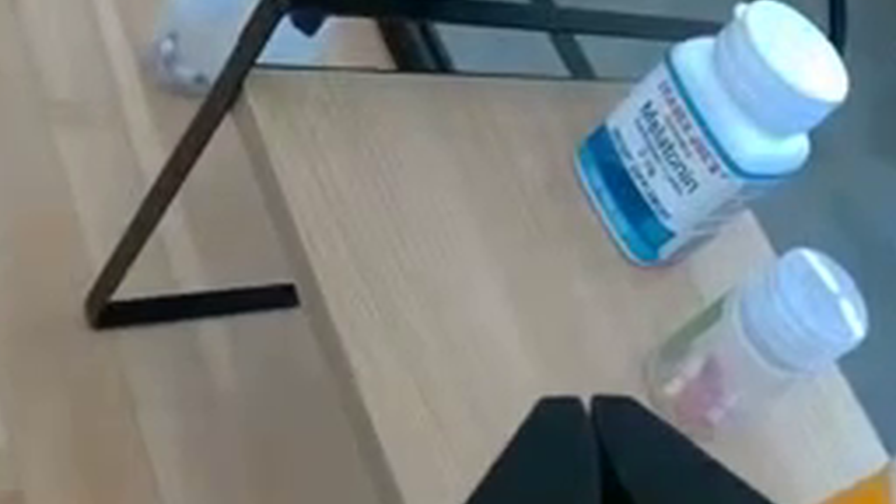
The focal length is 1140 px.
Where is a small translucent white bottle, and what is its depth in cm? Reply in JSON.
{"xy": [778, 330], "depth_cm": 31.3}
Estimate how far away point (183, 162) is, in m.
0.36
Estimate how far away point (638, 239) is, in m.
0.38
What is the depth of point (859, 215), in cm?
255.4
